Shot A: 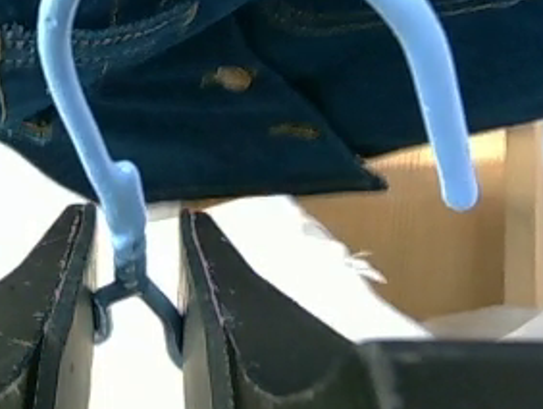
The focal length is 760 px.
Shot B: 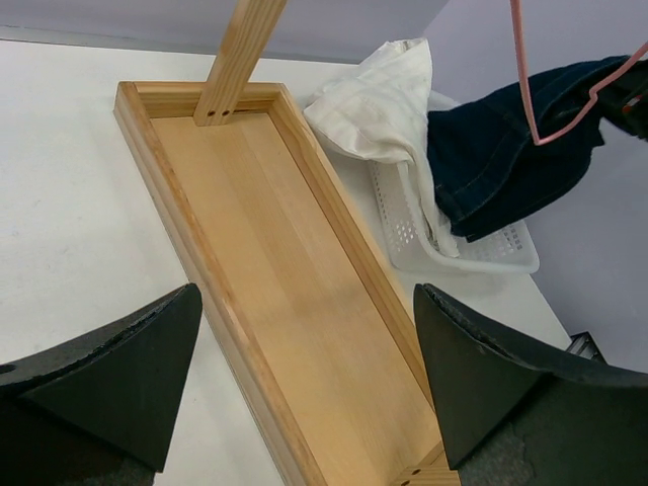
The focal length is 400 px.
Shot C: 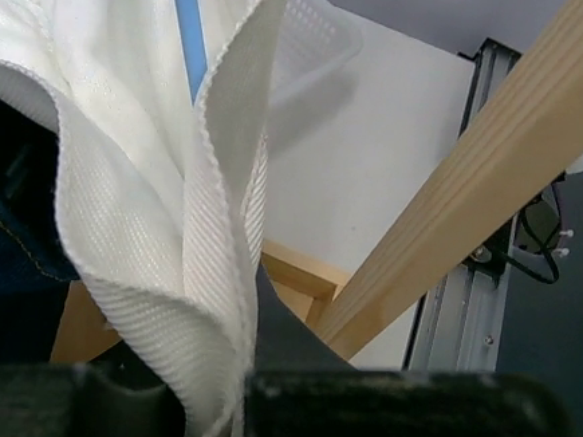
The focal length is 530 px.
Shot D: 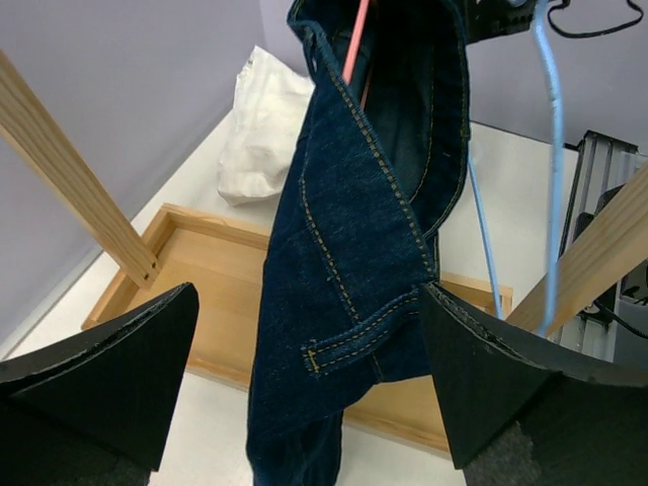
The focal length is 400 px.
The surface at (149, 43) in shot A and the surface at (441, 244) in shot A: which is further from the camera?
The surface at (441, 244) in shot A.
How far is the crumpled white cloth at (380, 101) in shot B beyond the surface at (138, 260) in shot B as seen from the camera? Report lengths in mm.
147 mm.
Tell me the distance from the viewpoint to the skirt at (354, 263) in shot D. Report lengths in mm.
149 mm.
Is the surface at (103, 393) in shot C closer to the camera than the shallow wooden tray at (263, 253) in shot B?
Yes.
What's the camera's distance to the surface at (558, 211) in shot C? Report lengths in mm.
694 mm.
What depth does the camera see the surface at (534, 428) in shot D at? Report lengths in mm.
69 mm.
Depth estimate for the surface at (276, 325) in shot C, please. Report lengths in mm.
93 mm.
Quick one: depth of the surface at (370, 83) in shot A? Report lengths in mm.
363 mm.
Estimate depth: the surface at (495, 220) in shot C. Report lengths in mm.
179 mm.
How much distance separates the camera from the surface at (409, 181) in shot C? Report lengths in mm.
674 mm.
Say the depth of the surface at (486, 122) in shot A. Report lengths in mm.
372 mm.
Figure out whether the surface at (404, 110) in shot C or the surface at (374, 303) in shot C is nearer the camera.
The surface at (374, 303) in shot C.
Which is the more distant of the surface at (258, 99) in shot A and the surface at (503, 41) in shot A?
The surface at (258, 99) in shot A.
